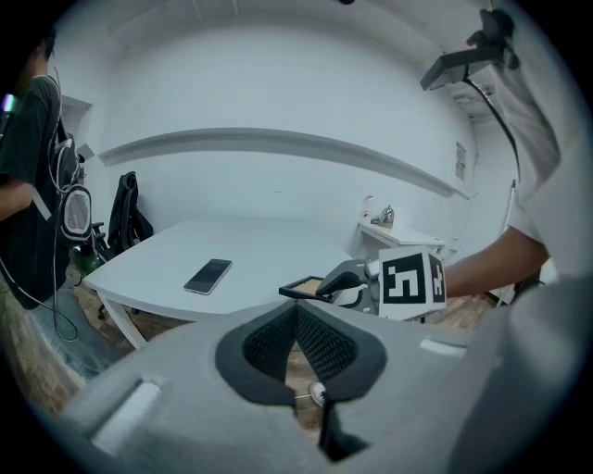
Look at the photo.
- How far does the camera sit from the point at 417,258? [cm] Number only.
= 11.9
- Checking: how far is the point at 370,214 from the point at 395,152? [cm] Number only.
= 71.1
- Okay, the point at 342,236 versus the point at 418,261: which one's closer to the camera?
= point at 418,261
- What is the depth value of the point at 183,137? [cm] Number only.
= 97.9
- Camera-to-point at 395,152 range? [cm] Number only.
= 112.3
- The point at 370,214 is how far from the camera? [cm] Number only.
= 142.8
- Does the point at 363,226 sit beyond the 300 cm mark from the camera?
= no
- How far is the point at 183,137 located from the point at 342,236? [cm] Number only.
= 194.8
